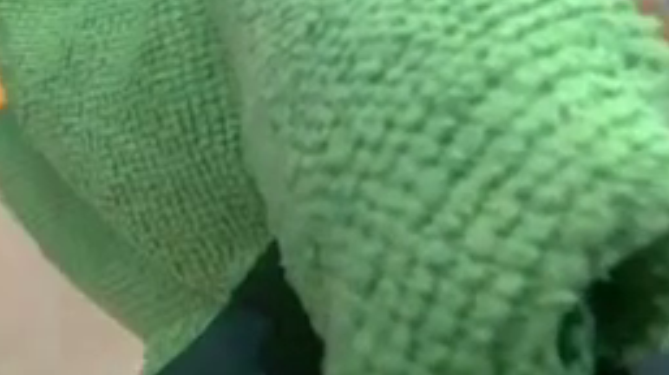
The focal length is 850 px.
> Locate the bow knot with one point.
Not in view.
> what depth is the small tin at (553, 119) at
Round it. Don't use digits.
No small tin in this image.
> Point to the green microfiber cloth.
(386, 173)
